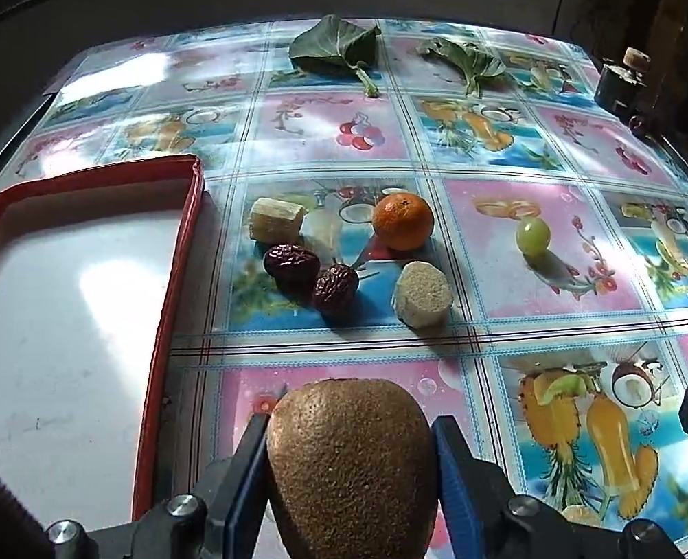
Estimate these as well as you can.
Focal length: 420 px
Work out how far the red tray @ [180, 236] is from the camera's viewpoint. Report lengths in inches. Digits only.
8.8
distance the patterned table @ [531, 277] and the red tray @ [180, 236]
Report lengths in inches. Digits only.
8.3
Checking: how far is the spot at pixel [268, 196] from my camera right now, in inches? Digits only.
11.5
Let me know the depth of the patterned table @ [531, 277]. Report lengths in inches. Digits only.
9.9
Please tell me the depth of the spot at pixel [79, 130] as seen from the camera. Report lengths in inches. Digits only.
15.0
